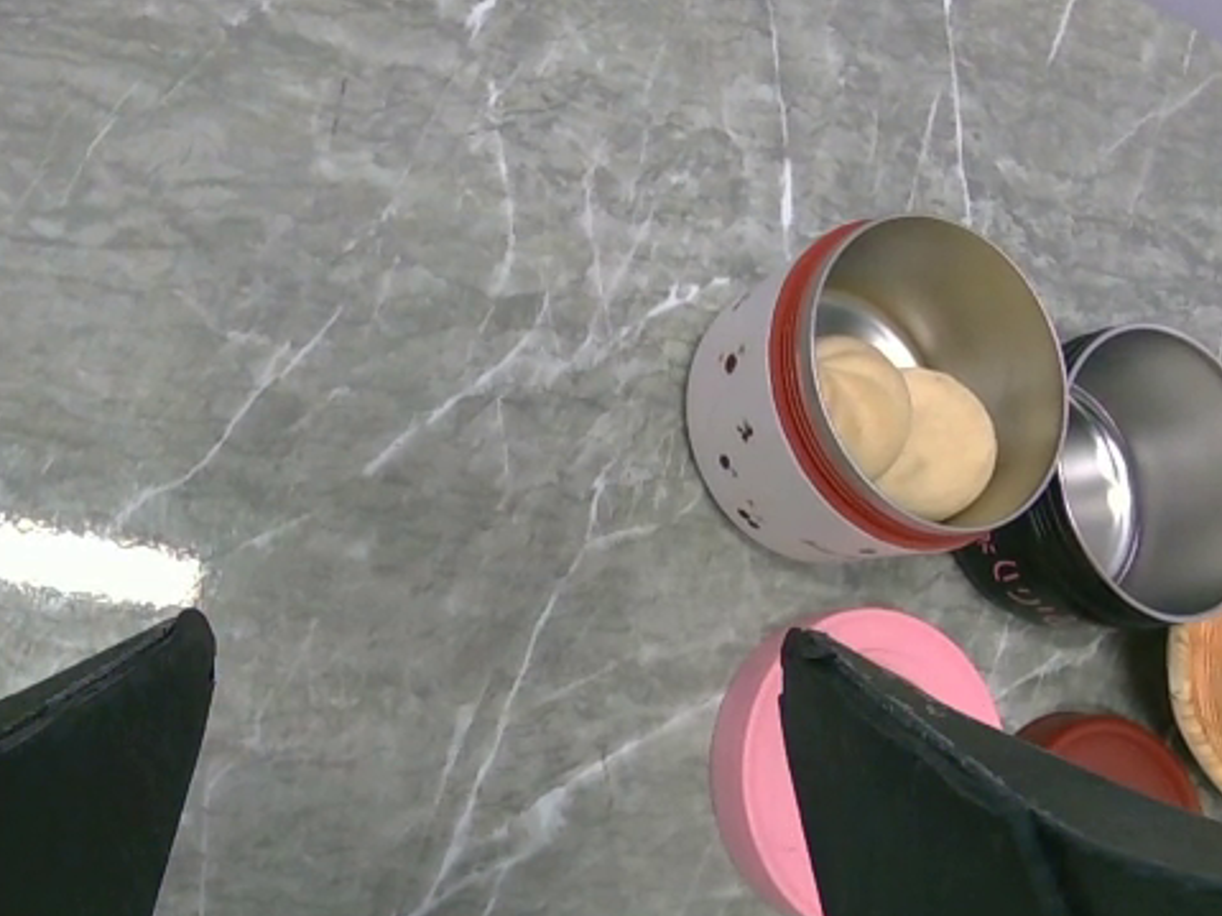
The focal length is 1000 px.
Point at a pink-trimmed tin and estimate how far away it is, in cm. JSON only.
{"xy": [748, 432], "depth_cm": 33.8}
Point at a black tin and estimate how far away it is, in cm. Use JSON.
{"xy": [1149, 473], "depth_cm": 43.9}
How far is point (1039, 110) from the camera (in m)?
0.479
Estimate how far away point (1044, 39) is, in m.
0.488
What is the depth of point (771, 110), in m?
0.419
